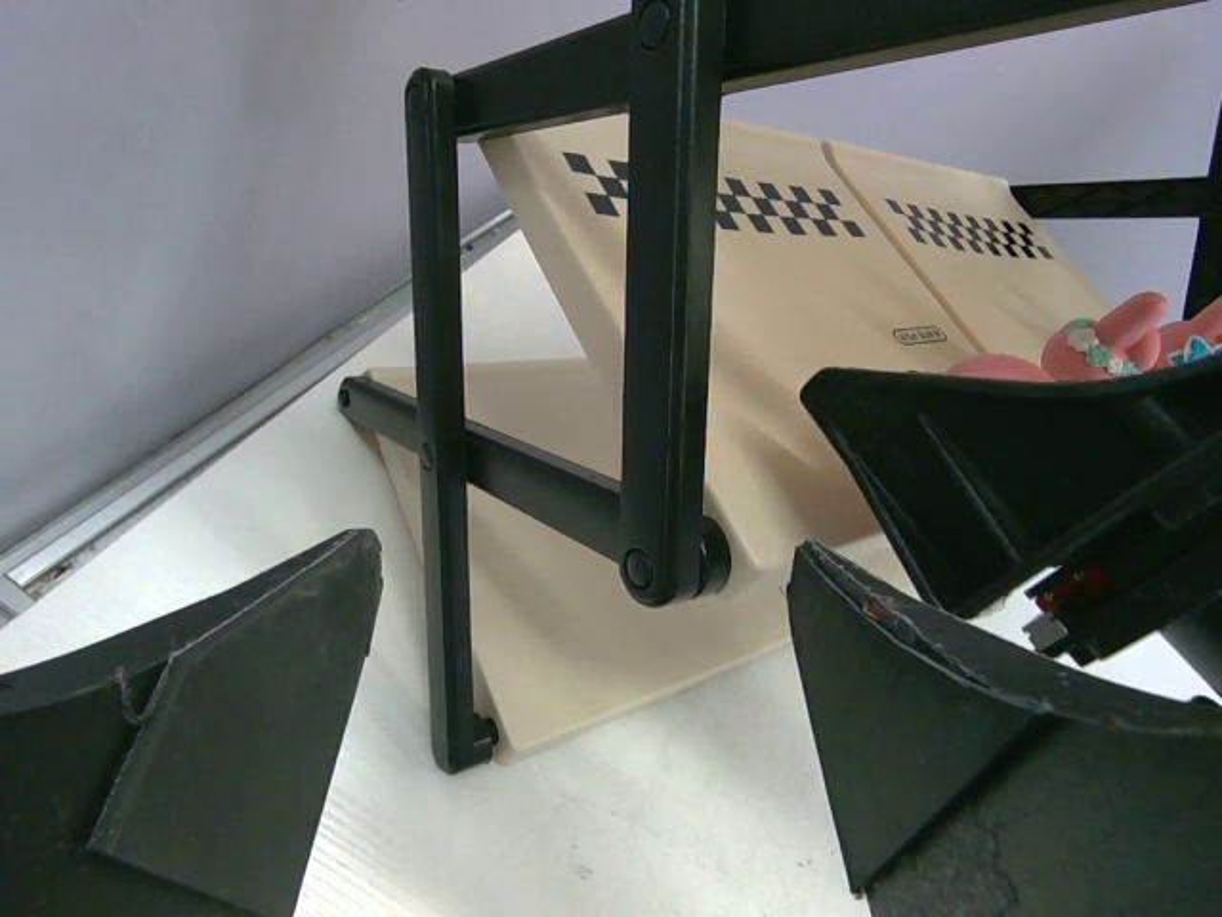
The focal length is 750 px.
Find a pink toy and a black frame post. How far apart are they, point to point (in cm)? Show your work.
Pink toy: pixel (1190, 339), depth ≈ 41.2 cm
Black frame post: pixel (464, 736), depth ≈ 36.0 cm
Gap in the image plane ≈ 44.1 cm
Depth gap = 41.2 - 36.0 = 5.2 cm
Distance = sqrt(gap in the image plane^2 + depth gap^2) = sqrt(44.1^2 + 5.2^2) = 44.4 cm
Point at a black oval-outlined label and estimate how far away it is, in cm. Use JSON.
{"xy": [927, 333], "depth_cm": 37.4}
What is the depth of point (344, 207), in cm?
42.2
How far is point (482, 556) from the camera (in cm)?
42.2
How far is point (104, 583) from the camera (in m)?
0.348
